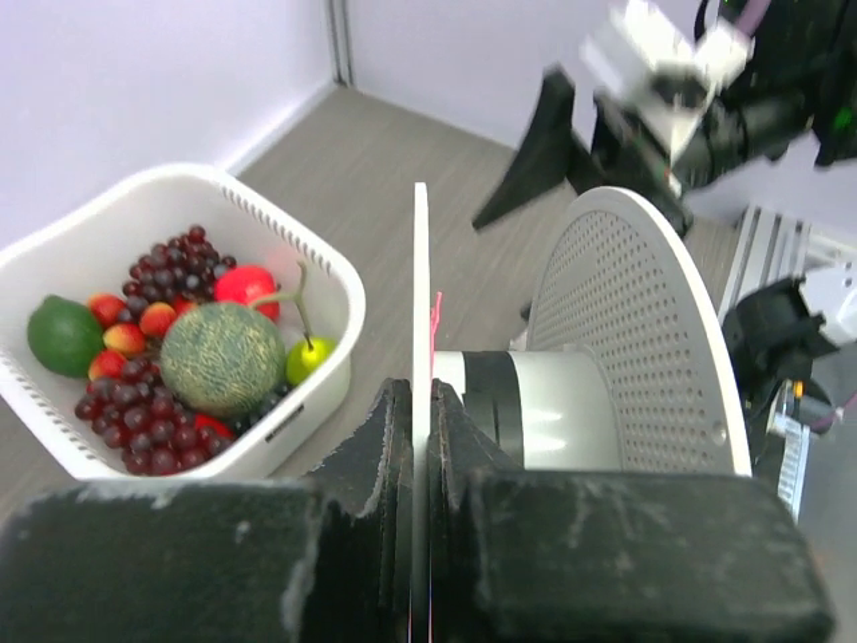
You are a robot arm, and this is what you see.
<question>Always grabbing the leftmost remaining item in view, which of the melon or the white perforated disc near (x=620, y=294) gets picked second?</question>
<answer>The white perforated disc.</answer>
<question>Suppose the frame were flipped horizontally; would the melon then be leftward of the white perforated disc?</question>
<answer>No.</answer>
<question>If a function returns true when its first argument is nearer the camera, does `check(the melon, the white perforated disc)` return true?</question>
<answer>No.</answer>
<question>At a constant speed, which of the melon or the white perforated disc would the camera reach sooner if heading straight for it?</question>
<answer>The white perforated disc.</answer>
